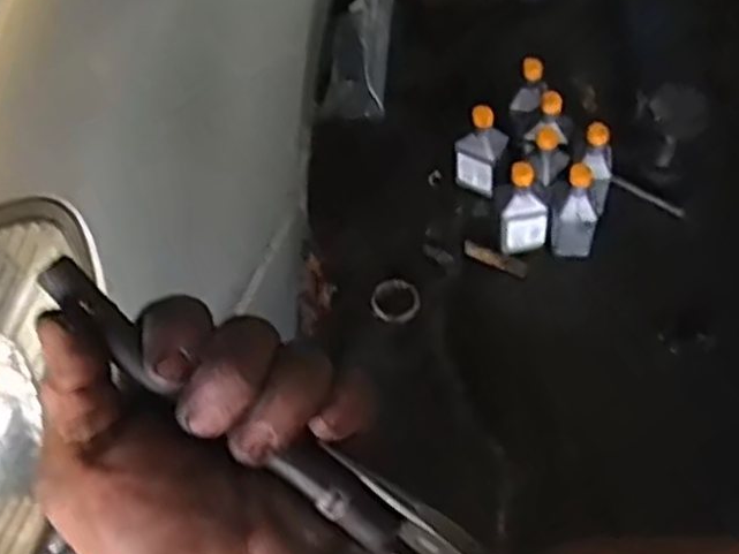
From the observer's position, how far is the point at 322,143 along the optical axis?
169.2 centimetres

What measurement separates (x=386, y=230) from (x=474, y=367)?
0.334 meters

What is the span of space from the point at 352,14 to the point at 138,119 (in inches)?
26.91

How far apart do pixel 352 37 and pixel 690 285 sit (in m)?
0.976

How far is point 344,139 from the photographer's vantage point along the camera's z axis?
66.99 inches

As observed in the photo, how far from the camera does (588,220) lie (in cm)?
163.1

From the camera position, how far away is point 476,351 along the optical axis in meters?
1.667

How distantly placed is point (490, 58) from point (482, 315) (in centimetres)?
68.7

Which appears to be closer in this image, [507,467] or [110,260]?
[110,260]

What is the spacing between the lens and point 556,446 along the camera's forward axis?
1.547 m

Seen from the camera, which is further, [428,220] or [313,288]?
[428,220]

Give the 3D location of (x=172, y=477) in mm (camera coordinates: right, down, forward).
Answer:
(-65, 66, 281)

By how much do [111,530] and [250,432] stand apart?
52 millimetres

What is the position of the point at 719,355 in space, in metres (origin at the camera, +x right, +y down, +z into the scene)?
(0.758, 0.170, 1.754)

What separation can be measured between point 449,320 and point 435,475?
1.051 feet

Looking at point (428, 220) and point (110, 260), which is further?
point (428, 220)

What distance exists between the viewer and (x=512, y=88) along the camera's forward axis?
1.986 m

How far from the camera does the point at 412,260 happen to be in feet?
5.635

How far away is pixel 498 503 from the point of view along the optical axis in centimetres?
148.3

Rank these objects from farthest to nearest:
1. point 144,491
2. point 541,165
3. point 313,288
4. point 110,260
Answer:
1. point 541,165
2. point 313,288
3. point 110,260
4. point 144,491

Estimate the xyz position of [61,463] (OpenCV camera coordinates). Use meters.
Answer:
(-0.099, 0.060, 0.277)

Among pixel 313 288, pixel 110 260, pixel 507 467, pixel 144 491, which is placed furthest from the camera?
pixel 507 467

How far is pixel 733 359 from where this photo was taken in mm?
1738
